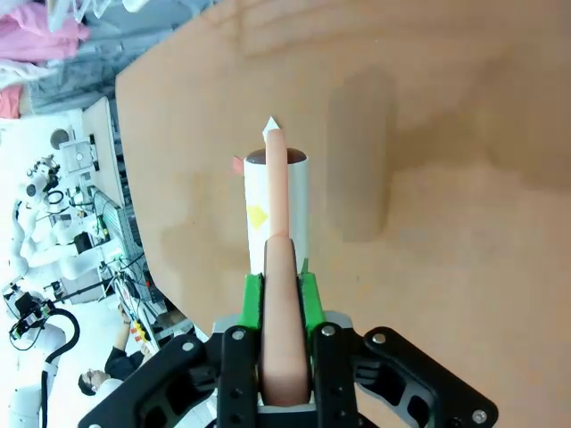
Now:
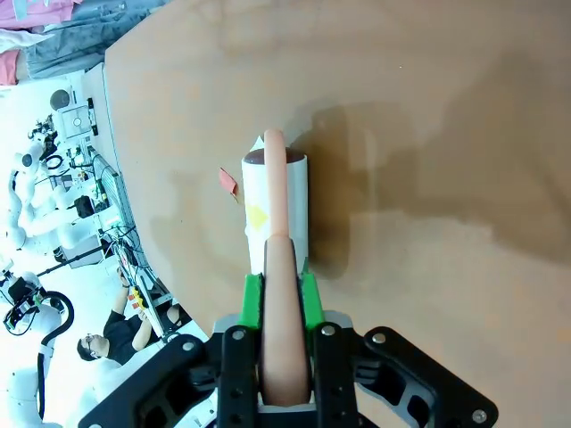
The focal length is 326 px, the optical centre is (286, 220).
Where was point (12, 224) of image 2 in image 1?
[14, 252]
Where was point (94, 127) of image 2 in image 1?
[95, 162]
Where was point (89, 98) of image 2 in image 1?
[91, 134]
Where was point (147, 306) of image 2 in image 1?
[149, 338]
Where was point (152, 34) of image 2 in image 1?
[167, 54]
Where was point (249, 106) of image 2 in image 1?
[261, 98]
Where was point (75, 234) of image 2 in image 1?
[78, 266]
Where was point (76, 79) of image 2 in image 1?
[76, 116]
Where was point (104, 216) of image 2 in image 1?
[107, 248]
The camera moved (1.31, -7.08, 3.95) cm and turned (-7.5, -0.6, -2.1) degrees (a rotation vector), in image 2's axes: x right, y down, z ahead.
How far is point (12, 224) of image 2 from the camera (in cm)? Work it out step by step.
Match in image 1: (14, 252)
Lens distortion: too large to triangulate
Depth by eye ≈ 126.5 cm
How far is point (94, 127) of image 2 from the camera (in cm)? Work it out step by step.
Match in image 1: (95, 162)
Lens distortion: too large to triangulate
Depth by eye ≈ 179.9 cm
